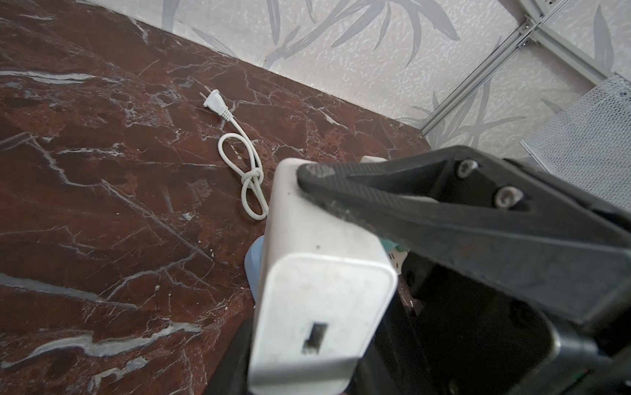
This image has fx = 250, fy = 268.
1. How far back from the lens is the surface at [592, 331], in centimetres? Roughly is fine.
Approx. 7cm
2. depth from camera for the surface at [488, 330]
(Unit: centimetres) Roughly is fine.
Approx. 9cm
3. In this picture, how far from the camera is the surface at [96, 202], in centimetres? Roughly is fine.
Approx. 24cm
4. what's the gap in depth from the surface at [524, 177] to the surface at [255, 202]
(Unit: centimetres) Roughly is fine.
Approx. 26cm
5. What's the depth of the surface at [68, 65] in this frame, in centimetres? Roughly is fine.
Approx. 30cm
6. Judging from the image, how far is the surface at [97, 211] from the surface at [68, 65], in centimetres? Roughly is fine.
Approx. 21cm
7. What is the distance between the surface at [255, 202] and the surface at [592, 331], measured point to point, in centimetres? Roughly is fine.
Approx. 32cm
